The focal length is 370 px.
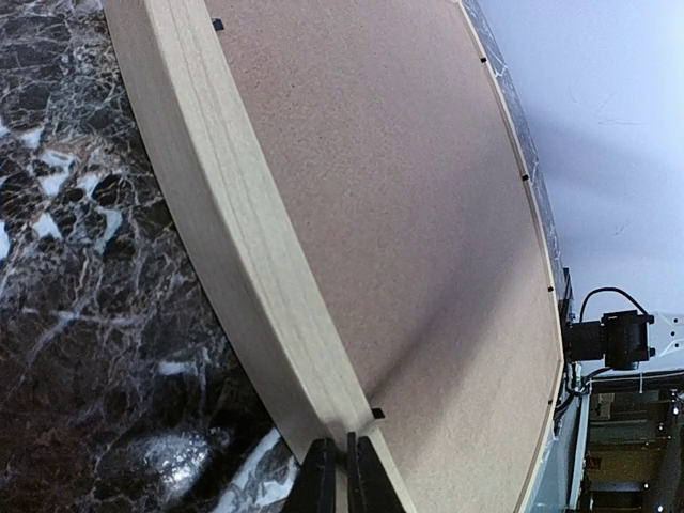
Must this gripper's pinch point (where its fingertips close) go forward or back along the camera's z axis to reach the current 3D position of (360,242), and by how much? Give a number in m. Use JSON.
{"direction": "forward", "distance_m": 0.034}

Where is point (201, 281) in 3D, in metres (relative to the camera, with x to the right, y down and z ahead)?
(-0.036, 0.006, 0.096)

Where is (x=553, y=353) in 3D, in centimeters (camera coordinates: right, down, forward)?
(23.9, 10.3, 33.9)

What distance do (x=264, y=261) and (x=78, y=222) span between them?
0.048 meters

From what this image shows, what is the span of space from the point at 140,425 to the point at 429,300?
0.121 m

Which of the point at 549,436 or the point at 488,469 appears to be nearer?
the point at 488,469

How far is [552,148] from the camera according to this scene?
0.593 m

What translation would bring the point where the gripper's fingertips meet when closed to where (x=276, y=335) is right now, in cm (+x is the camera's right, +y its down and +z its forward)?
(-1.6, -3.6, -0.8)

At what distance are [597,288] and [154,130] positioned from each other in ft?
2.685

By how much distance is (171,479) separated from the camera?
8.0cm

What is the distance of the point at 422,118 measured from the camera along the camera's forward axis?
0.176 meters

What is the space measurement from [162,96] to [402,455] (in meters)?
0.143

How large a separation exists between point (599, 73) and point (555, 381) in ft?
1.796

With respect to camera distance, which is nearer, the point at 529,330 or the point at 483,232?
the point at 483,232

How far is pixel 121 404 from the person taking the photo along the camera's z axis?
0.247ft

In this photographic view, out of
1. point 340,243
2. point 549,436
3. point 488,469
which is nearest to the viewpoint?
point 340,243

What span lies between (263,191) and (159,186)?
1.22 inches

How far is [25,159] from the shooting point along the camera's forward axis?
2.53 inches

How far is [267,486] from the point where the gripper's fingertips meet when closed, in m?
0.032

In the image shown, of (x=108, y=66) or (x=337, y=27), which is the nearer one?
(x=108, y=66)

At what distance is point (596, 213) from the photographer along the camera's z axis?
581 mm

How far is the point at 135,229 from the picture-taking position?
0.085 metres

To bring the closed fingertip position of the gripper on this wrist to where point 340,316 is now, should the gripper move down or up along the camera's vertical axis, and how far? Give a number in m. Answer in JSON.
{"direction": "up", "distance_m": 0.035}

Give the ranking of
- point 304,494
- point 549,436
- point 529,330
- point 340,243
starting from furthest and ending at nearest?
point 549,436
point 529,330
point 340,243
point 304,494

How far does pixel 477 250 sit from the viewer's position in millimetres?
202

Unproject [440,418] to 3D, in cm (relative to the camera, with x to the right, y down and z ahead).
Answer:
(4.9, 7.2, 15.0)

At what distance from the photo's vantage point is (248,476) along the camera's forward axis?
0.319 feet
